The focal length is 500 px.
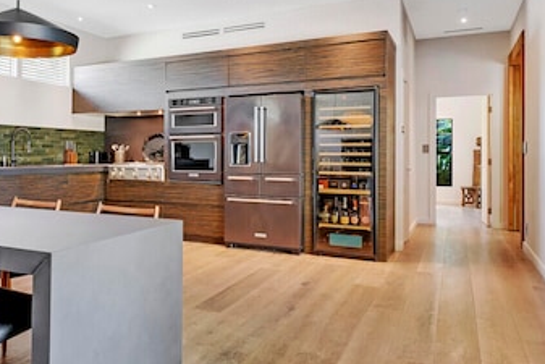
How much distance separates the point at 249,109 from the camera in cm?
590

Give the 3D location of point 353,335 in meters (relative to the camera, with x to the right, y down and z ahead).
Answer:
(0.48, 0.95, 3.19)

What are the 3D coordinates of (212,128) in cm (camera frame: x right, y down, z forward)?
(-76, -66, 615)

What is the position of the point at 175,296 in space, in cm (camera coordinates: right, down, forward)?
(-49, 58, 246)

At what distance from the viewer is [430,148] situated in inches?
344

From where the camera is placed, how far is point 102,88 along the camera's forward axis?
676 cm

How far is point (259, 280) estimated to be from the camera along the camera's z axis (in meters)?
4.49

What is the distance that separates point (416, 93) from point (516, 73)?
1429 mm

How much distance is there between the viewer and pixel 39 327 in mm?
1639

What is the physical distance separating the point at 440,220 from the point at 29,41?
7925mm

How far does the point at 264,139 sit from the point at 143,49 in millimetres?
2835

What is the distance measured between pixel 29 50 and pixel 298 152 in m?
3.33

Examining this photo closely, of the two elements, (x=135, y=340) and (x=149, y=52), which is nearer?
(x=135, y=340)

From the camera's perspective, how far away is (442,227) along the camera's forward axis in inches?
331

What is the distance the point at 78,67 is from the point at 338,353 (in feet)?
18.8

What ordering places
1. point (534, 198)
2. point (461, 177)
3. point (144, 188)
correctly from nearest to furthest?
1. point (534, 198)
2. point (144, 188)
3. point (461, 177)

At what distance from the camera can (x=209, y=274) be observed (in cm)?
465

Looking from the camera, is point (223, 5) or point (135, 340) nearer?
point (135, 340)

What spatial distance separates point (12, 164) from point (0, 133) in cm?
40

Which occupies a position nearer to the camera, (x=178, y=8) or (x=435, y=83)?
(x=178, y=8)

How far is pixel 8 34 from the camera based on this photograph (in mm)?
2492

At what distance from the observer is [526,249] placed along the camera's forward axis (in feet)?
19.8

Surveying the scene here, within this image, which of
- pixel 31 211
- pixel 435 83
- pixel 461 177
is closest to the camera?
pixel 31 211
